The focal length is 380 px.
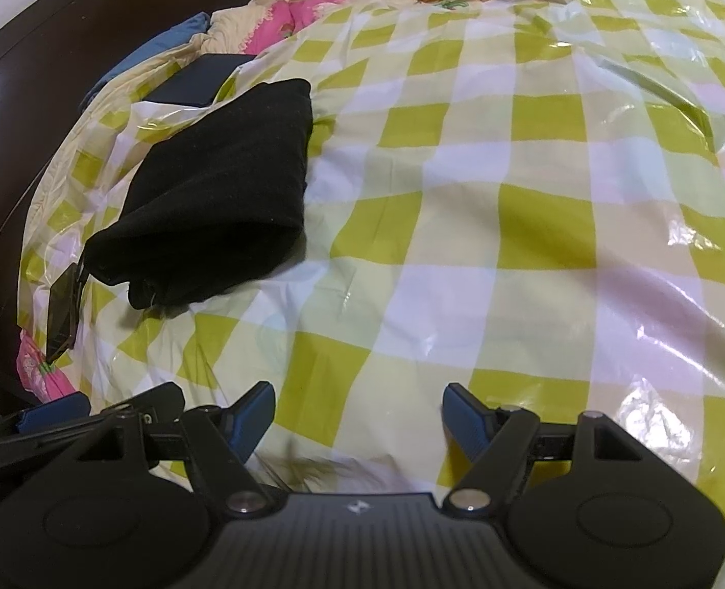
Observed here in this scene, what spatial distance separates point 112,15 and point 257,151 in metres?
0.994

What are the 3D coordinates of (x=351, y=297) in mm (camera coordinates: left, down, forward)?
(7, 2, 225)

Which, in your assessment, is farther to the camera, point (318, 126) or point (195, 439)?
point (318, 126)

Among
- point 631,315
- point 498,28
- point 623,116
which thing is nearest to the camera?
point 631,315

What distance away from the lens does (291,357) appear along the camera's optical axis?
0.224 metres

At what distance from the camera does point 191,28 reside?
2.256 ft

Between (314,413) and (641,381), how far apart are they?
0.529 feet

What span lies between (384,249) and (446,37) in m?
0.279

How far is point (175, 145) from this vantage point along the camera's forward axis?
0.343 m

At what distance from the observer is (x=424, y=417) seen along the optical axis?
6.62 inches

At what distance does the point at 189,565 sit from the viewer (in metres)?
0.038

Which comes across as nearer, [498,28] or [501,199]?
[501,199]

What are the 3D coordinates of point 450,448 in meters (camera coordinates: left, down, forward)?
(-0.039, 0.068, 0.155)

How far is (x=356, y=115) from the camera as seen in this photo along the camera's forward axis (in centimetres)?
33.2

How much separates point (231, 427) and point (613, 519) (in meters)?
0.093

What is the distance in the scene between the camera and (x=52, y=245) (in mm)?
507

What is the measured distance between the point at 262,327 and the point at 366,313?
0.259 ft

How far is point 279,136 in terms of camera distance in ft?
0.981

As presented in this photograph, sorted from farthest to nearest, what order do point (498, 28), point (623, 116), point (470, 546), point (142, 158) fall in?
point (142, 158) > point (498, 28) > point (623, 116) > point (470, 546)

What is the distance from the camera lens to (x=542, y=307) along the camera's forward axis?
0.168 meters

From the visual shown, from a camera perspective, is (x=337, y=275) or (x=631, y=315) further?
(x=337, y=275)

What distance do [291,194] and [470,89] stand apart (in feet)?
0.580

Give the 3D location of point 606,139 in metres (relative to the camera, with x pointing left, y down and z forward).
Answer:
(-0.162, -0.103, 0.199)
